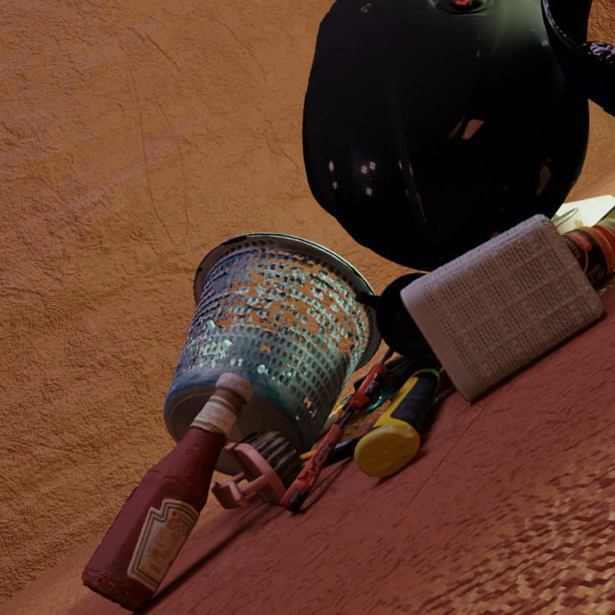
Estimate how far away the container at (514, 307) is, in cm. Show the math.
Edges: (431, 348), (576, 258)
Physical span across the view: about 12.0 cm
Span in the image = sqrt((576 - 431)^2 + (348 - 258)^2) = 171 px
Focal length: about 780 px
Distance from the camera = focal length * physical span / span in the image = 780 * 12.0 / 171 = 54.7 cm
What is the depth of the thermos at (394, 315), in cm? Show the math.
Edges: (413, 272), (413, 358)
Physical span across the view: about 8.0 cm
Span in the image = 358 - 272 = 86 px
Distance from the camera = focal length * physical span / span in the image = 780 * 8.0 / 86 = 72.6 cm
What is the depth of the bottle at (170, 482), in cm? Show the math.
Edges: (242, 376), (107, 599)
Physical span across the view: about 21.8 cm
Span in the image = sqrt((242 - 107)^2 + (599 - 376)^2) = 261 px
Distance from the camera = focal length * physical span / span in the image = 780 * 21.8 / 261 = 65.1 cm
